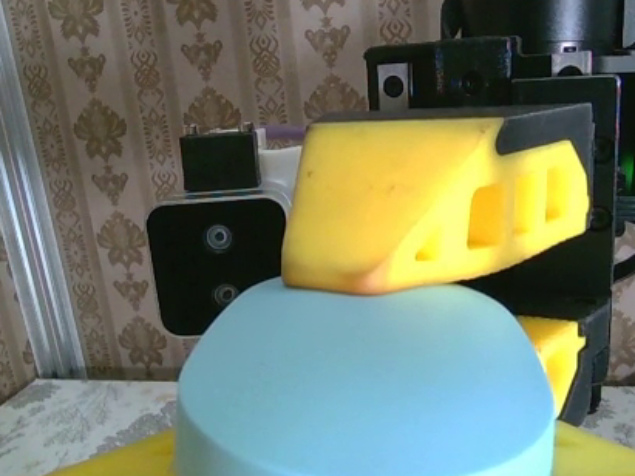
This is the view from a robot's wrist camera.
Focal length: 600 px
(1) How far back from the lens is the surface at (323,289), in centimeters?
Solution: I'd say 8.3 cm.
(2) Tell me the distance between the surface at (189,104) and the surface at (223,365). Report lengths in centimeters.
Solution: Straight line: 64.5 cm.
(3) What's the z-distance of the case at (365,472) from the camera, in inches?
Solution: 2.0 in, roughly.
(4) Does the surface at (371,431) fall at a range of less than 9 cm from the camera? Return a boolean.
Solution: true
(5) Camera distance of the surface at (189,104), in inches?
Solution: I'd say 26.6 in.
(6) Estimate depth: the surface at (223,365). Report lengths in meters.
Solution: That's 0.066 m.
